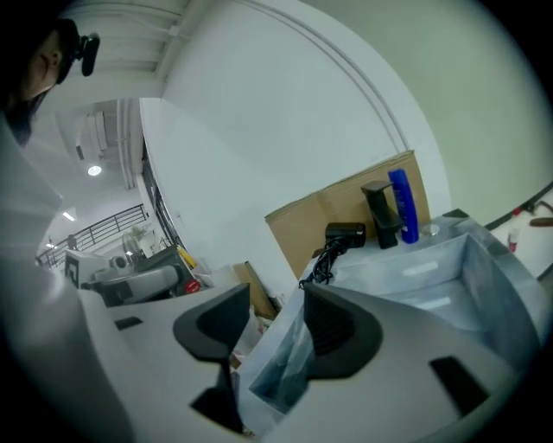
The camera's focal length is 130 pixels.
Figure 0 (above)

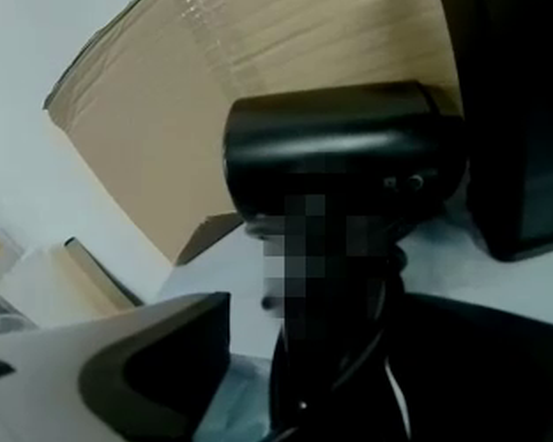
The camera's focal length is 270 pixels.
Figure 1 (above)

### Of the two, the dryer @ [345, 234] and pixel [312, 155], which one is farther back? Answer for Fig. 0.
I'd go with pixel [312, 155].

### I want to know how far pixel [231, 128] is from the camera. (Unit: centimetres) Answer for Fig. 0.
It's 54.1 cm away.

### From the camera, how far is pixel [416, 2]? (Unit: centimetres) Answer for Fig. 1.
Around 10.0 cm.

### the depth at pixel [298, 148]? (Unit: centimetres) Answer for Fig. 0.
43.0 cm, roughly.

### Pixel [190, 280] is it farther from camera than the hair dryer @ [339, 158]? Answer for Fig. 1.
yes

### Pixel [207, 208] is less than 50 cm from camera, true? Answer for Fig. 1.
yes

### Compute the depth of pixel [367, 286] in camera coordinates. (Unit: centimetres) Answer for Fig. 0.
Roughly 27.0 cm.

